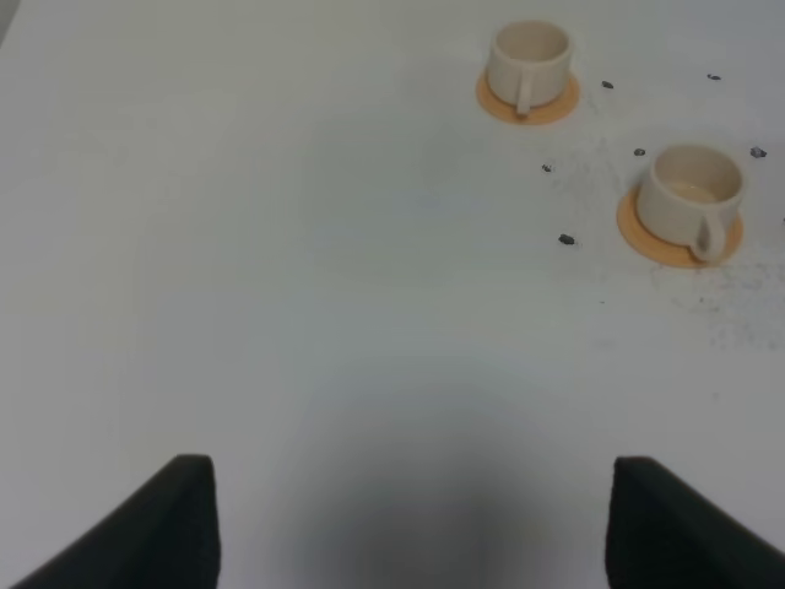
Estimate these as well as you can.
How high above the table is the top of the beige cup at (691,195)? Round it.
It reaches 0.04 m.
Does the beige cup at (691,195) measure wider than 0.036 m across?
yes
